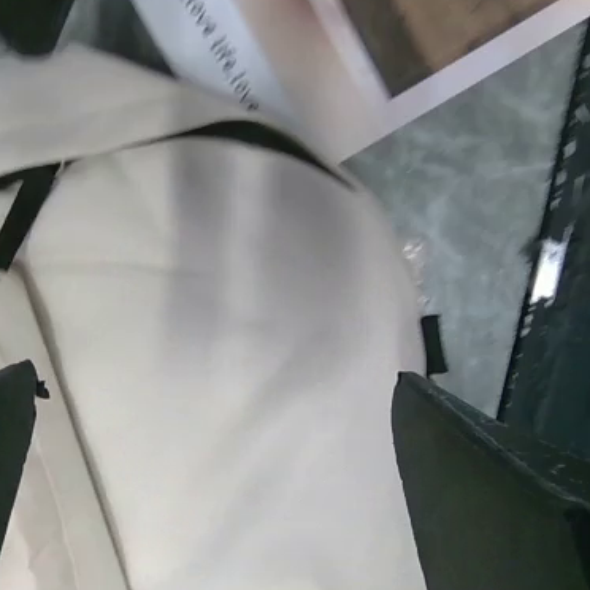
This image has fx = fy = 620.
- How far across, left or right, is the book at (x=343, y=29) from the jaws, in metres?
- About 0.044 m right, I think.
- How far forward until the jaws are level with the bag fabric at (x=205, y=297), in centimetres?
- 8.6 cm ahead.
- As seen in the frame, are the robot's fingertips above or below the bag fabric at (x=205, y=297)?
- The robot's fingertips appear below the bag fabric at (x=205, y=297) in the frame.
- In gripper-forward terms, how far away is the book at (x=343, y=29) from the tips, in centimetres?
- About 15.2 cm.
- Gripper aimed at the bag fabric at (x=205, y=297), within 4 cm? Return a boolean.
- false
